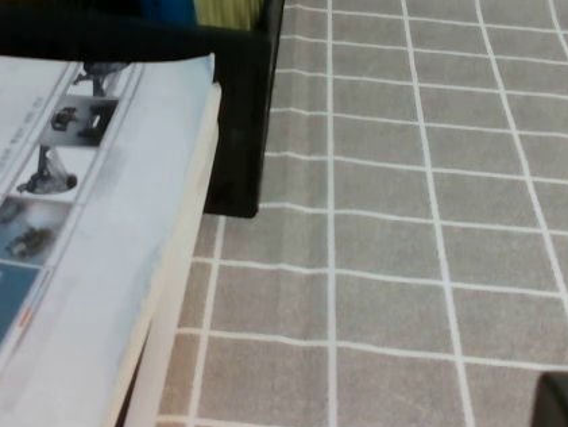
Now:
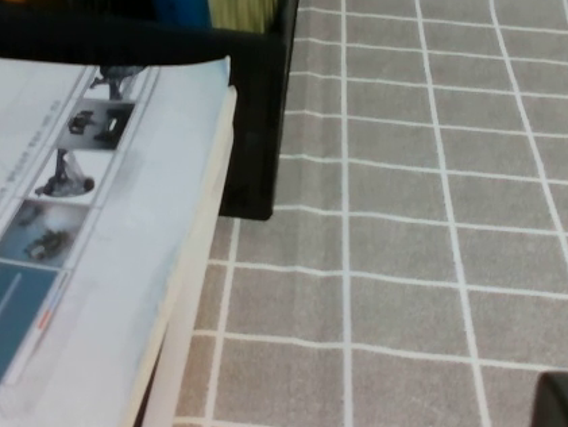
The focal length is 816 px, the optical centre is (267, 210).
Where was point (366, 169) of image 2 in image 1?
[351, 167]
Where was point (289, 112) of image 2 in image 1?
[274, 110]
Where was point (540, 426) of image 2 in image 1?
on the gripper
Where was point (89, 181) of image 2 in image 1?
[72, 178]
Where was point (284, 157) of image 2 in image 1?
[269, 155]
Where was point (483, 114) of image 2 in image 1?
[468, 112]
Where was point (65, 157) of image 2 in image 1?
[47, 154]
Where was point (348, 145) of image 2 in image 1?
[334, 142]
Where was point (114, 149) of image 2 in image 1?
[97, 146]
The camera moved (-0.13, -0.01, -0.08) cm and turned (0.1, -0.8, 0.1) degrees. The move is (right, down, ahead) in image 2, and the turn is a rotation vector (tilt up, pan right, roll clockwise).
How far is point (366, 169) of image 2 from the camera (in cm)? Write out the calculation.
Match in image 1: (351, 167)
Lens distortion: small
Without the rotation = (351, 167) rotated by (-0.1, 0.8, -0.1) degrees = (362, 168)
Shift in x = 362 - 366 = -4 px, too small to triangulate
Depth by eye: about 39.7 cm
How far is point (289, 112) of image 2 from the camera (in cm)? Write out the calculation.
Match in image 1: (274, 110)
Lens distortion: small
Without the rotation = (274, 110) rotated by (-0.1, 0.8, -0.1) degrees = (285, 111)
Shift in x = 285 - 289 = -4 px, too small to triangulate
Depth by eye: about 43.0 cm
